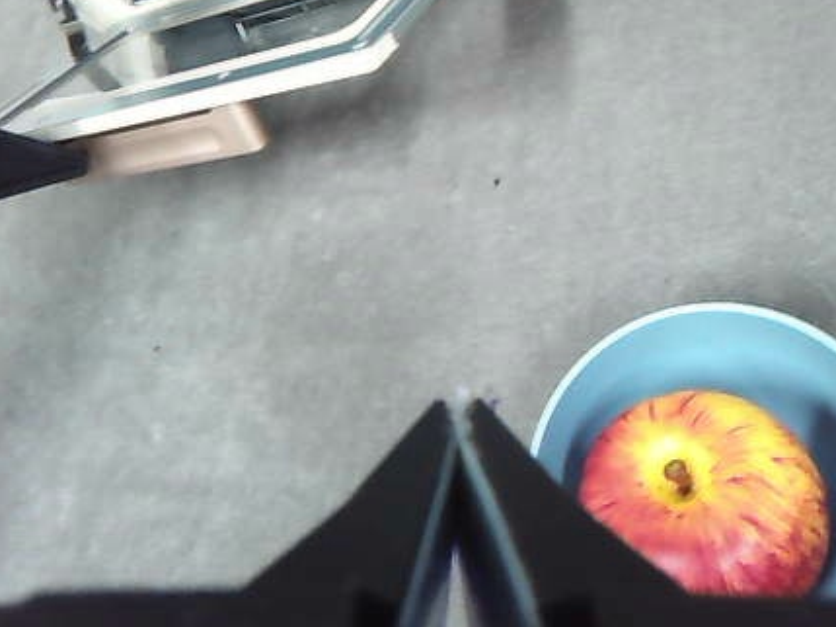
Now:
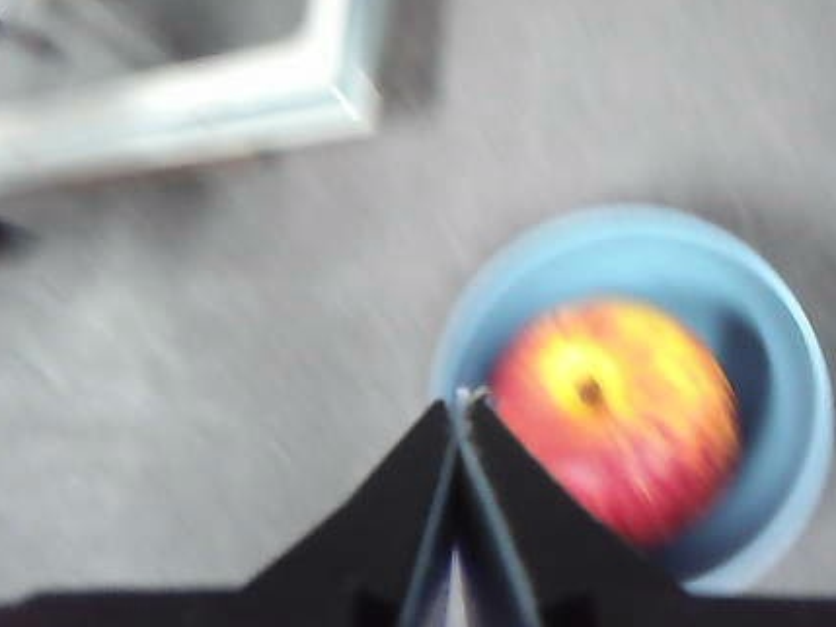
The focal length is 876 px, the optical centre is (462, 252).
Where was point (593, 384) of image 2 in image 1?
[683, 469]
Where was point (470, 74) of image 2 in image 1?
[565, 163]
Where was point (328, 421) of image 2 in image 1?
hidden
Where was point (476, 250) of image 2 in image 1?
[565, 331]
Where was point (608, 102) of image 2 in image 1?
[700, 194]
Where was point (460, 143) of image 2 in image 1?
[553, 227]
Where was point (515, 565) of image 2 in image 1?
on the gripper
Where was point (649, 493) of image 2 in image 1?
[739, 583]
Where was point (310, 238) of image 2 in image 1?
[405, 312]
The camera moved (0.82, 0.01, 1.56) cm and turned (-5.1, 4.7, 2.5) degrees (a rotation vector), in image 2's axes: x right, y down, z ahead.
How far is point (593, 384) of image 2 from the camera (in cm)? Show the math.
Match in image 1: (683, 469)
Lens distortion: small
Corrected for the turn = (683, 469) rotated by (5.1, -4.7, -2.5) degrees = (612, 377)
Parallax in x = 612 - 593 = 19 px
Pixels from centre = 612 - 462 = 150 px
Depth = (focal length · move right - pixels from centre · move ahead) / parallax = (876 · 0.82 - 150 · 1.56) / 19 = (718.32 - 234) / 19 = 484.32 / 19 = 25.5 cm
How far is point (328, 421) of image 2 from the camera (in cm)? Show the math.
Match in image 1: hidden, so can't triangulate
Estimated depth ≈ 37.3 cm
